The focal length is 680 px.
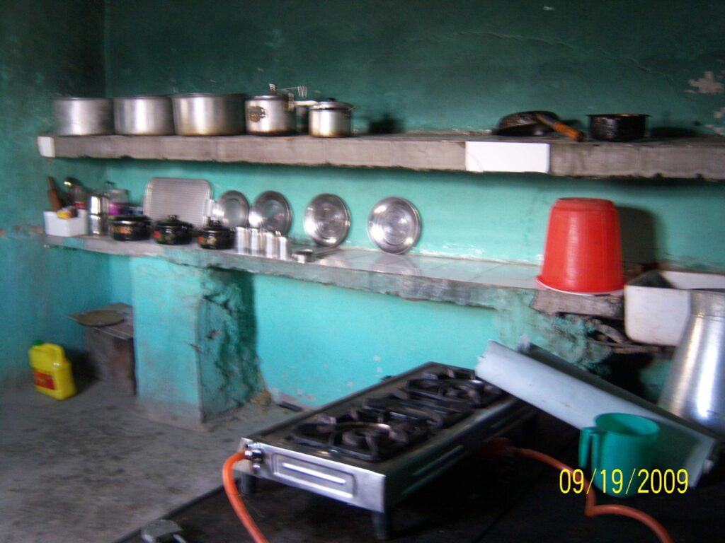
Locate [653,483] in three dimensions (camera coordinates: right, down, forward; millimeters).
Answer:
(684, 499, 1595)

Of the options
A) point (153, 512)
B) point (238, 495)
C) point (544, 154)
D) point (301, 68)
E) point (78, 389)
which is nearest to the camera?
point (238, 495)

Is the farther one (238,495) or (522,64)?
(522,64)

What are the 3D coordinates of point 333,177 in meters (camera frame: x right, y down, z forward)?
(-0.16, -0.52, 3.75)

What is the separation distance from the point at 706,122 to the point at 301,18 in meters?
2.11

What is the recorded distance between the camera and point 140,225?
4.05 metres

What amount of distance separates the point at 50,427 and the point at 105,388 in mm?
624

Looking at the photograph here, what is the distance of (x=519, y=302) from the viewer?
2.78 m

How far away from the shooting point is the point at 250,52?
3.90 meters

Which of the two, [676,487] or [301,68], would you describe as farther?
[301,68]

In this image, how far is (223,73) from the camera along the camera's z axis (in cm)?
404

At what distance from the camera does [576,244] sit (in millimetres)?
2553

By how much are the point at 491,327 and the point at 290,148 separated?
4.34ft

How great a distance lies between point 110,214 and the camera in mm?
4441

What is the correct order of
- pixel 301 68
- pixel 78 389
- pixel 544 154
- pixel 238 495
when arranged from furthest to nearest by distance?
pixel 78 389
pixel 301 68
pixel 544 154
pixel 238 495

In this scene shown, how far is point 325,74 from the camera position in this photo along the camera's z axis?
12.0 ft

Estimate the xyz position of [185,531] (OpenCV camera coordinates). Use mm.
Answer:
(-372, 548, 1427)

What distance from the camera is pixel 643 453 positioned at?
154 centimetres

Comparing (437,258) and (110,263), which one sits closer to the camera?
(437,258)

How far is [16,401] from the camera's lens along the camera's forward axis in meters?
4.42

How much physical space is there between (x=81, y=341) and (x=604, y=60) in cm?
391

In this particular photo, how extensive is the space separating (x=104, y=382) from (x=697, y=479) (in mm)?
4088

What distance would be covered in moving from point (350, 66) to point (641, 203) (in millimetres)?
1631
